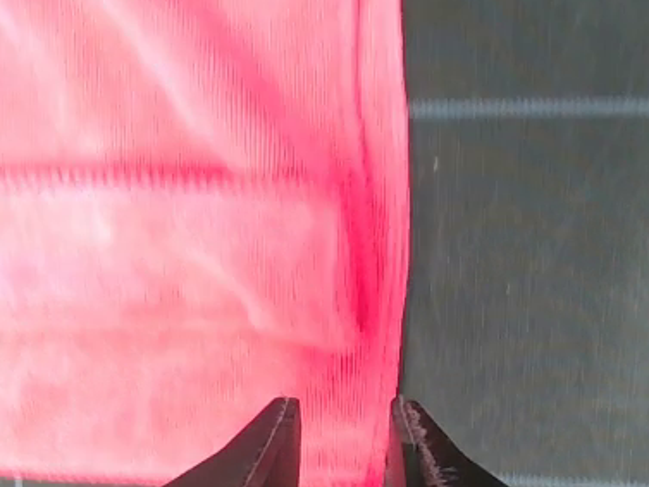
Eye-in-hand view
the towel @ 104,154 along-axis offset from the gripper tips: 86 mm
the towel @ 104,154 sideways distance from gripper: Left: 71 mm
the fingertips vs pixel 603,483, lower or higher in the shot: Higher
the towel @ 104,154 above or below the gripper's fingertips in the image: Above
